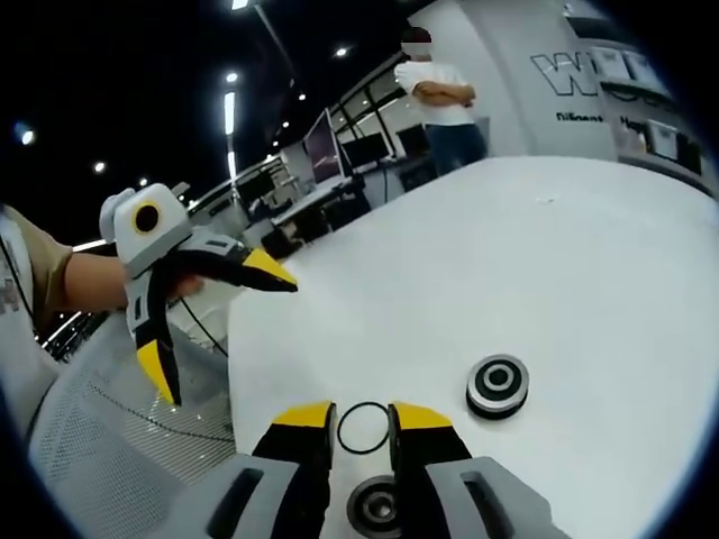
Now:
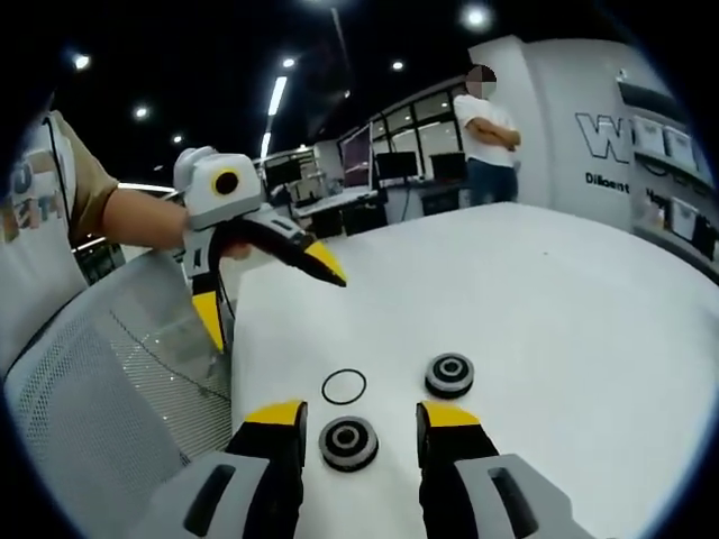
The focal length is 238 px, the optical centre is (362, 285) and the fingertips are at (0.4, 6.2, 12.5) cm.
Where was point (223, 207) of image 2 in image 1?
[152, 245]
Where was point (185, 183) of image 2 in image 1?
[111, 232]
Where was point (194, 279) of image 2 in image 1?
[137, 331]
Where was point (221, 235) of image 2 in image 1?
[163, 275]
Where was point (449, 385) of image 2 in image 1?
[497, 404]
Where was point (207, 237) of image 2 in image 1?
[145, 282]
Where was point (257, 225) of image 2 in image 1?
[194, 252]
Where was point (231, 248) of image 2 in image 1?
[180, 285]
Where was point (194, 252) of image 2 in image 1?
[135, 302]
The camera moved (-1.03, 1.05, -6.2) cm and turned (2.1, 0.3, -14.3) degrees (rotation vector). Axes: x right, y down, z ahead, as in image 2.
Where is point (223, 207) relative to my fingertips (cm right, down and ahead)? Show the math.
Match in image 1: (152, 245)
Lens distortion: too large to triangulate
Depth ≈ 18.8 cm
Right of the camera ≈ -13.1 cm
Down from the camera ≈ -7.4 cm
From the fingertips = (right, down, depth) - fingertips = (-13.1, -7.4, 18.8) - (0.4, 6.2, 12.5) = (-13.5, -13.6, 6.3) cm
Is that point where the fingertips would close? no
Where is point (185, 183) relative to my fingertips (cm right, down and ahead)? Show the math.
Match in image 1: (111, 232)
Lens distortion: too large to triangulate
Depth ≈ 16.6 cm
Right of the camera ≈ -16.9 cm
Down from the camera ≈ -9.7 cm
From the fingertips = (right, down, depth) - fingertips = (-16.9, -9.7, 16.6) - (0.4, 6.2, 12.5) = (-17.3, -15.9, 4.1) cm
Is that point where the fingertips would close? no
